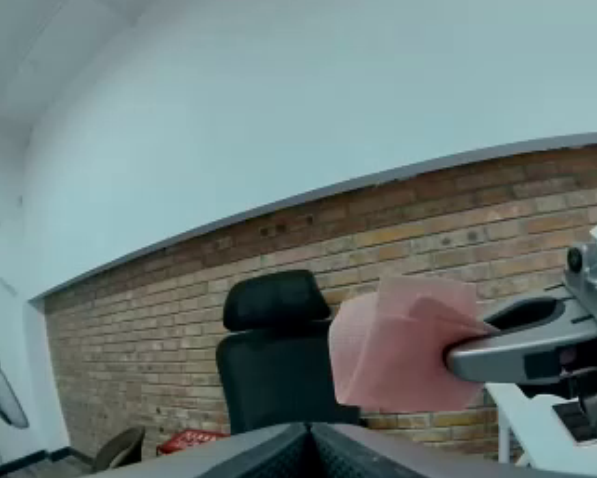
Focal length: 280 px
Q1. How far from the chair seen at (279,358) is the surface at (106,155)? No need to be exact. Spell it out.
A1. One hundred fifty-one centimetres.

Q2. Locate the cloth with one point.
A2. (398,345)

